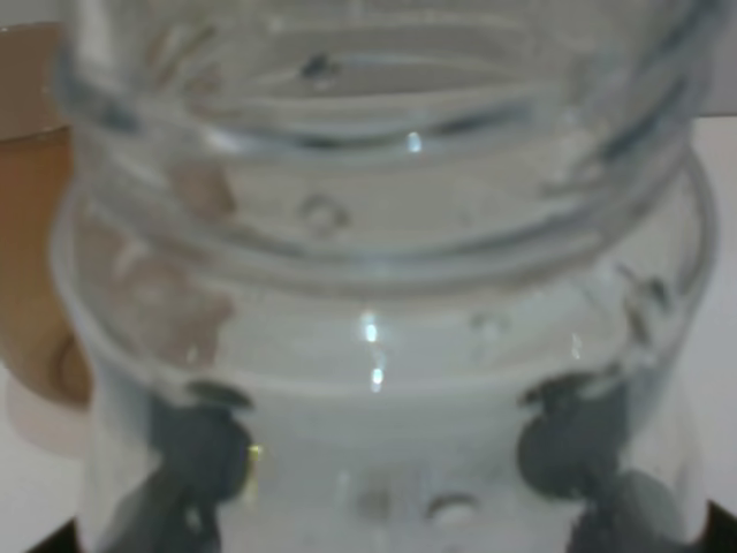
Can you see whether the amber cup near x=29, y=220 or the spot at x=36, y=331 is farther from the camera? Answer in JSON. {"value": "spot at x=36, y=331"}
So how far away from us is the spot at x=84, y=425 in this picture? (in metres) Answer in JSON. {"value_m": 0.213}
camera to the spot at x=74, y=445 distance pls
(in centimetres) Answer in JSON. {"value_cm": 20.7}
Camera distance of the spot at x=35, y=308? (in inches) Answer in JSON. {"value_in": 7.5}
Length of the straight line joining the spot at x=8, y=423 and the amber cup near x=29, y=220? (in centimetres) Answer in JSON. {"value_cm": 7.8}
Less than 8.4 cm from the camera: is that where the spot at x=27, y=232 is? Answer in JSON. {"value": false}
